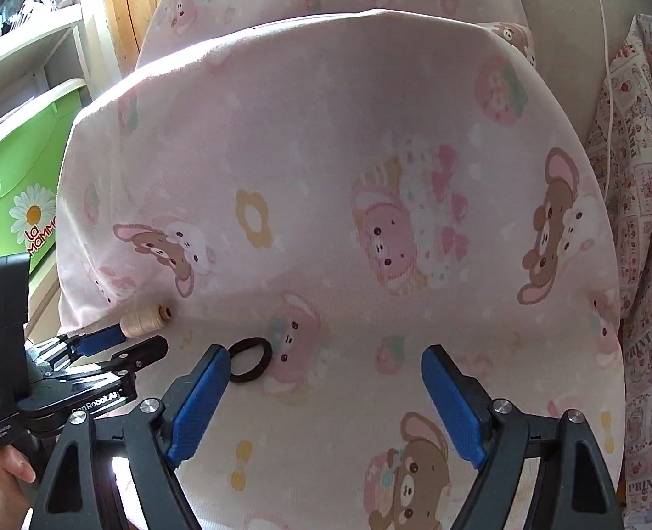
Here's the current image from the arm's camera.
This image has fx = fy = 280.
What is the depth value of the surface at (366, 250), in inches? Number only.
6.1

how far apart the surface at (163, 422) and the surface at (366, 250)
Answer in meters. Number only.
0.127

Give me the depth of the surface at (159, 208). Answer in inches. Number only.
6.1

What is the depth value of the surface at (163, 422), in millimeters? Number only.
63

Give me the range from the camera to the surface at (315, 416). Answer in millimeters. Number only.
165

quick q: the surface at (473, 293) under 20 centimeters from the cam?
yep

